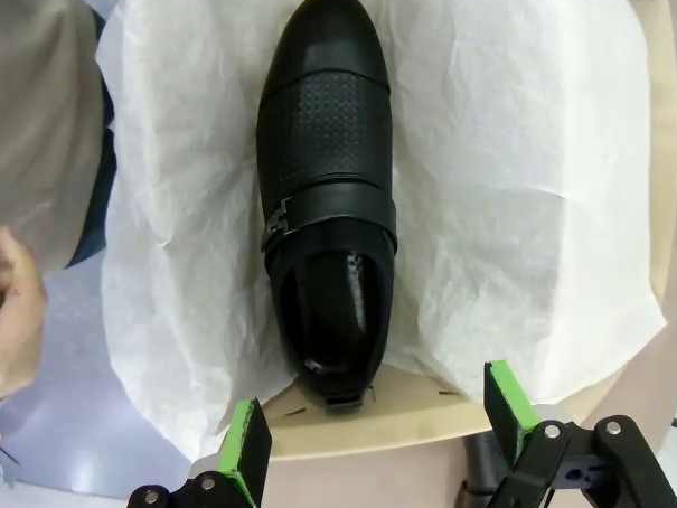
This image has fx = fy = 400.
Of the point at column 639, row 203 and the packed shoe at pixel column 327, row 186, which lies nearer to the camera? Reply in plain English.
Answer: Comparing how far the point at column 639, row 203 and the packed shoe at pixel column 327, row 186 are from the camera, the nearer is the packed shoe at pixel column 327, row 186.
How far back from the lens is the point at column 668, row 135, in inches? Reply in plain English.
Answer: In this image, the depth of the point at column 668, row 135 is roughly 10.6 inches.
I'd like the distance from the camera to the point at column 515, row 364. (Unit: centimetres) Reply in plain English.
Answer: The distance between the lens and the point at column 515, row 364 is 22.8 centimetres.
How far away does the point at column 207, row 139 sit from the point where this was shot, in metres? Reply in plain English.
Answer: The estimated depth of the point at column 207, row 139 from the camera is 0.202 metres.
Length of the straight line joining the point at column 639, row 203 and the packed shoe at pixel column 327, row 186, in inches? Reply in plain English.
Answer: Straight-line distance, the point at column 639, row 203 to the packed shoe at pixel column 327, row 186: 9.9 inches.
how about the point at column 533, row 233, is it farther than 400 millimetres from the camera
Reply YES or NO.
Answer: NO
